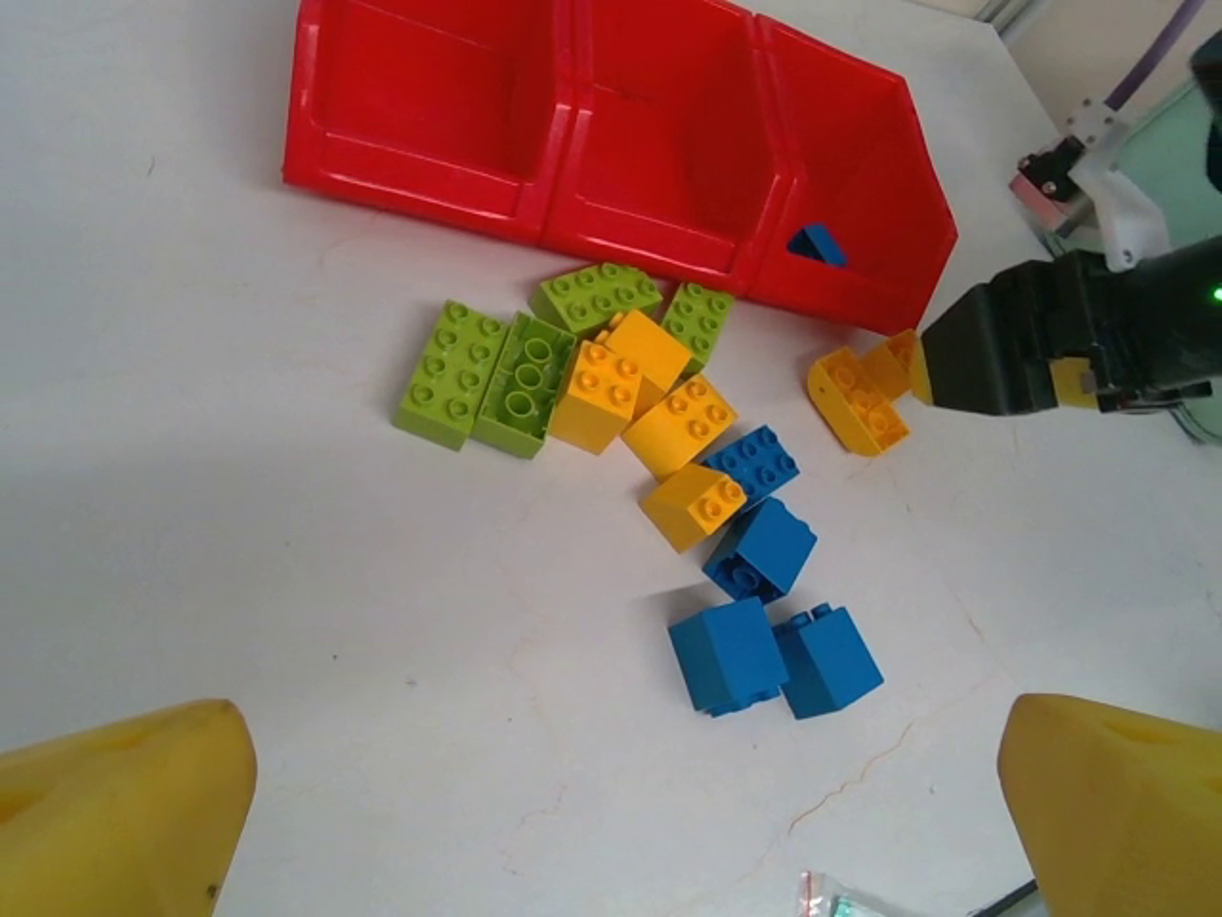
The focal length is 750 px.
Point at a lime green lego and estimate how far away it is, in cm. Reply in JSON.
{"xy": [443, 396], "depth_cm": 32.1}
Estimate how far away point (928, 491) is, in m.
0.45
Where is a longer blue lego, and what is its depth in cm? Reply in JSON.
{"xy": [757, 562], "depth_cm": 33.8}
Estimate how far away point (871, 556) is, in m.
0.41
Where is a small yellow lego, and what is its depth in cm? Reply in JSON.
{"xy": [592, 415], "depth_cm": 33.6}
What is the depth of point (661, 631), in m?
0.34
